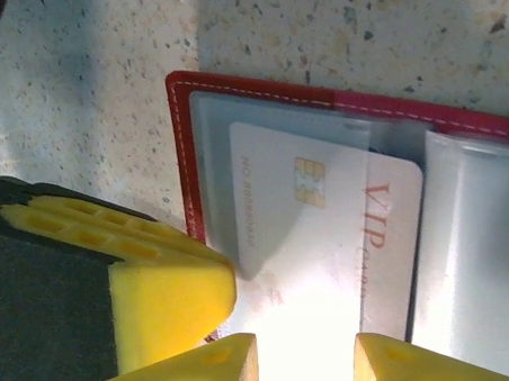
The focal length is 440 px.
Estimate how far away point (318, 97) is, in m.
0.10
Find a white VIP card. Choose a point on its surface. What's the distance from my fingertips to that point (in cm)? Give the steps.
Where the fingertips would meet: pixel (305, 355), depth ≈ 9.3 cm
White VIP card: pixel (393, 190), depth ≈ 9.6 cm
Ahead = object depth - fingertip depth = 9.6 - 9.3 = 0.3 cm
Right of the fingertips ≈ 1.9 cm
Down from the fingertips ≈ -3.5 cm
Distance = sqrt(ahead^2 + right^2 + down^2) = sqrt(0.3^2 + 1.9^2 + (-3.5)^2) = 4.0 cm
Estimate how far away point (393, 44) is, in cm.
8.9
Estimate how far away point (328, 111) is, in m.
0.10
